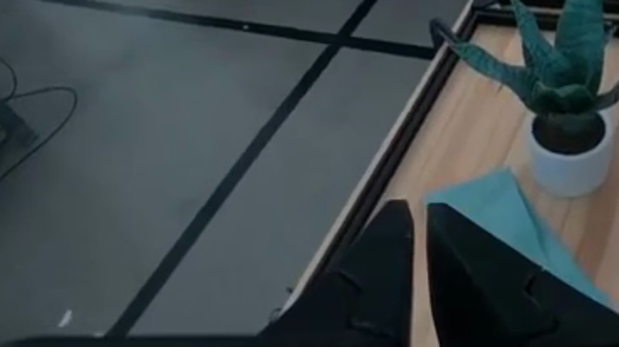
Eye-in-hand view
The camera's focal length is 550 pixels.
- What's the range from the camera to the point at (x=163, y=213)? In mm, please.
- 2055mm.
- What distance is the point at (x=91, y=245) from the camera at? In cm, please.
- 207.5cm.
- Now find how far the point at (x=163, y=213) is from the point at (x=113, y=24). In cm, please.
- 156.0cm.
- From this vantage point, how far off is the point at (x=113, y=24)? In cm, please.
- 312.2cm.
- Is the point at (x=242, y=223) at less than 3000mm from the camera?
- Yes.
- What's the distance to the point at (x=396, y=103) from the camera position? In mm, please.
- 2021mm.
